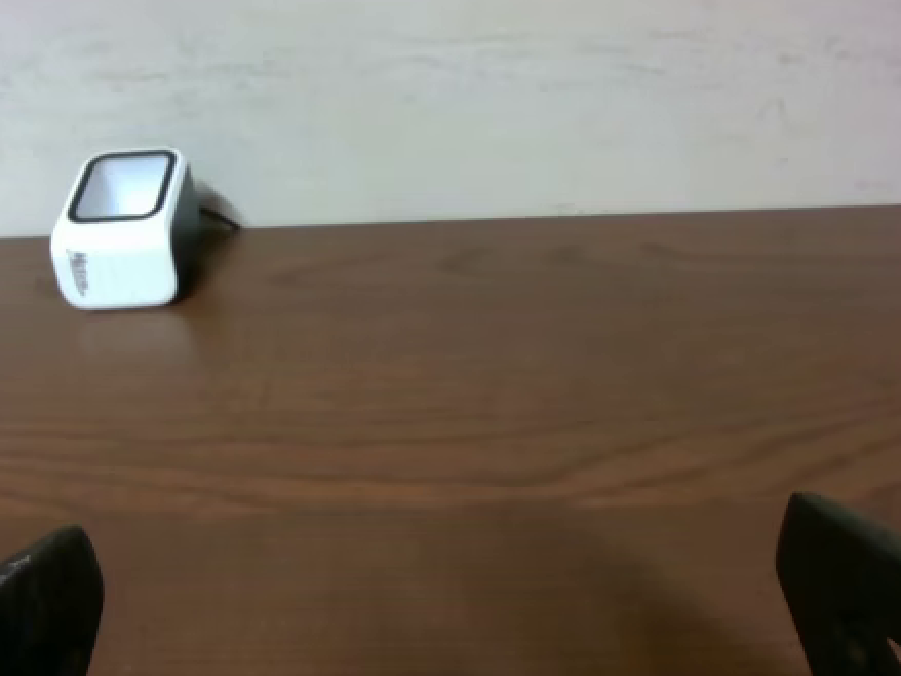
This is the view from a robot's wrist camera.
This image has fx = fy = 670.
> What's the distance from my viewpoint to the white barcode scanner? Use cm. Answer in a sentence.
That's 47.0 cm.
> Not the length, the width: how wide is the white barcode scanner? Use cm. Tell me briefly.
Looks like 10.3 cm.
